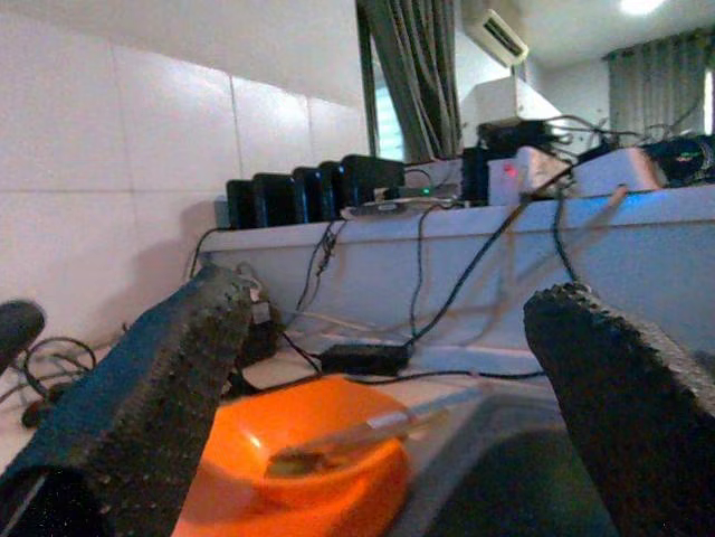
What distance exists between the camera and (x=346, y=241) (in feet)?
2.32

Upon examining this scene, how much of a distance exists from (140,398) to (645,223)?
53.3 cm

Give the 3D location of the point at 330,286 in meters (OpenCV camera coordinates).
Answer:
(-0.044, 0.039, 0.758)

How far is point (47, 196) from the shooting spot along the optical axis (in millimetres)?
720

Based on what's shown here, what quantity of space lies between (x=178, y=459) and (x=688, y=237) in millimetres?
548

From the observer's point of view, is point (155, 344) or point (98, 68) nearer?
point (155, 344)

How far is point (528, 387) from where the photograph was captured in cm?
55.8

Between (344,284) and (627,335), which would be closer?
(627,335)

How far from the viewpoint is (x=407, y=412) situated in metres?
0.39

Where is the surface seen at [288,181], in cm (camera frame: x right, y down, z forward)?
(-13.2, -16.2, 88.2)

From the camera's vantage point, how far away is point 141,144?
84.0cm

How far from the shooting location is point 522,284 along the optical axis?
0.57m

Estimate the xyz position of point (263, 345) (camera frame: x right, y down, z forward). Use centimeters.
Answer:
(-16.2, 14.2, 78.2)

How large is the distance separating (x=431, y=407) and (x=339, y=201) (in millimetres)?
478

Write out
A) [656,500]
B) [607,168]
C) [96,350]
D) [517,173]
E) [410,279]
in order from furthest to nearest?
[96,350] > [410,279] > [517,173] > [607,168] > [656,500]

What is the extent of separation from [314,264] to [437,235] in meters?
0.24

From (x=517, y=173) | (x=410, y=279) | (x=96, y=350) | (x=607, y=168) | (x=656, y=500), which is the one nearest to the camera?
(x=656, y=500)

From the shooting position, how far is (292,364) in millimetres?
751

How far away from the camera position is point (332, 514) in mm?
355

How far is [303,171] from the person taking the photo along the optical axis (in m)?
0.83

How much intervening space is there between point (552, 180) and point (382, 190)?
1.062 feet

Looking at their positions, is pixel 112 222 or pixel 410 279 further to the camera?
pixel 112 222
